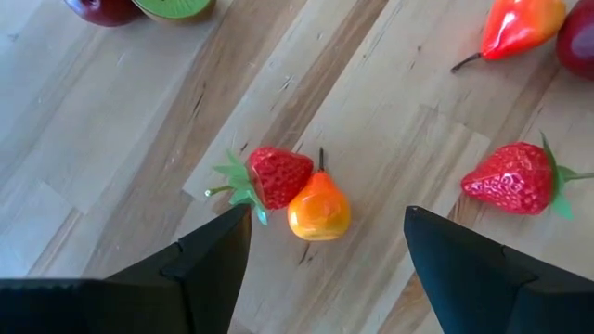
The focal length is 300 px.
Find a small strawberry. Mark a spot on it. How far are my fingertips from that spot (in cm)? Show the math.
Where the fingertips would meet: at (326, 221), depth ≈ 11.0 cm
Small strawberry: at (518, 179), depth ≈ 12.4 cm
Ahead = object depth - fingertip depth = 12.4 - 11.0 = 1.4 cm
Right of the fingertips ≈ 8.2 cm
Down from the fingertips ≈ -1.5 cm
Straight-line distance = sqrt(ahead^2 + right^2 + down^2) = sqrt(1.4^2 + 8.2^2 + (-1.5)^2) = 8.5 cm
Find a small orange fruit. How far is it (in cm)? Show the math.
Pixel: (318, 212)
Edges: (303, 188), (350, 214)
Size in pixels = sqrt((350 - 303)^2 + (214 - 188)^2) = 54 px
True size ≈ 2.5 cm
Distance = focal length * true size / size in pixels = 300 * 2.5 / 54 = 13.9 cm
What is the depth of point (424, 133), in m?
0.161
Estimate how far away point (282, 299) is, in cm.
15.8
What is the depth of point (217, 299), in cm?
7.5
